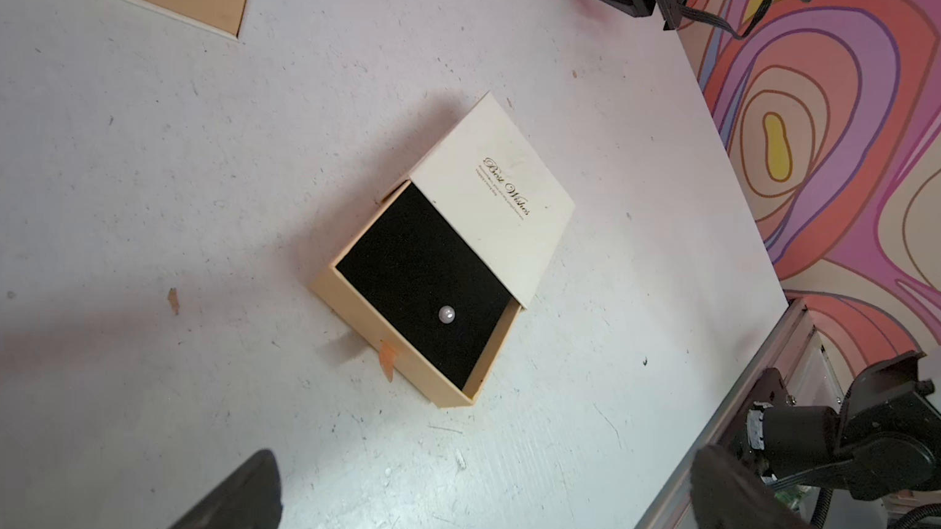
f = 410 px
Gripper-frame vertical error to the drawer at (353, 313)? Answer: Down 0.9 in.
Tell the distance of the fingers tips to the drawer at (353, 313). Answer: Roughly 4.3 in.
